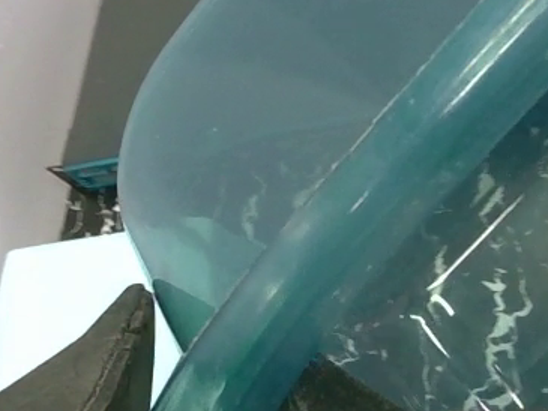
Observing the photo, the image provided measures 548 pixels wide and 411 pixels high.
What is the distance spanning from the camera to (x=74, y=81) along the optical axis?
2.278 ft

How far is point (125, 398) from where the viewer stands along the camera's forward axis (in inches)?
3.72

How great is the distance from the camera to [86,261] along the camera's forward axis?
469 mm

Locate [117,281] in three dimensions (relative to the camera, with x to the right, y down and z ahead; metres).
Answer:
(-0.110, 0.053, 0.448)

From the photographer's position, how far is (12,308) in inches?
18.95

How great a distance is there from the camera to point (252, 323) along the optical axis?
8.7 cm

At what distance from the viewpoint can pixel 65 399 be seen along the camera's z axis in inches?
3.22

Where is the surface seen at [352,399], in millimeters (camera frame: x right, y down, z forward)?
(10, 26, 86)

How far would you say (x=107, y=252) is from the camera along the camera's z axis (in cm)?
46.3

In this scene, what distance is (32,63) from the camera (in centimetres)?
63.3

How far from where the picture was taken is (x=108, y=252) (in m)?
0.463
